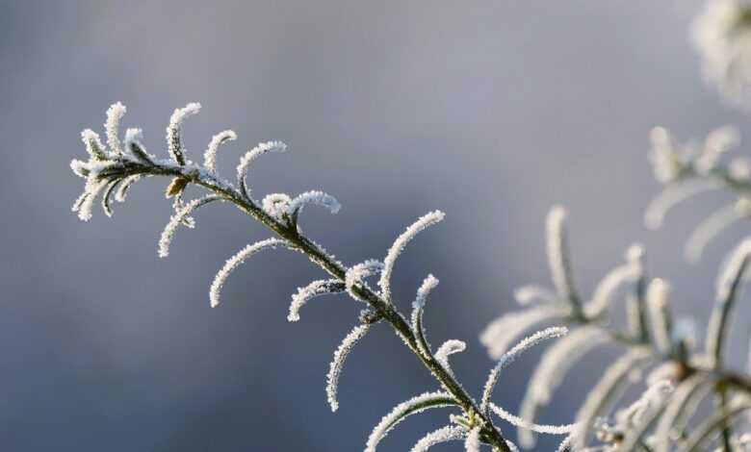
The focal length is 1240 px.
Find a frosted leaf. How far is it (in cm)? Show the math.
Location: (727, 296)
Edge pixels: (710, 356), (745, 238)
Span in pixels = √((745 - 710)² + (356 - 238)²) = 123 px
Physical span ≈ 2.3 cm
Distance = focal length · physical span / span in pixels = 1240 · 2.3 / 123 = 23.2 cm
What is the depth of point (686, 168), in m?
0.229
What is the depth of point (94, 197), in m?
0.329
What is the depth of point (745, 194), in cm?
23.7
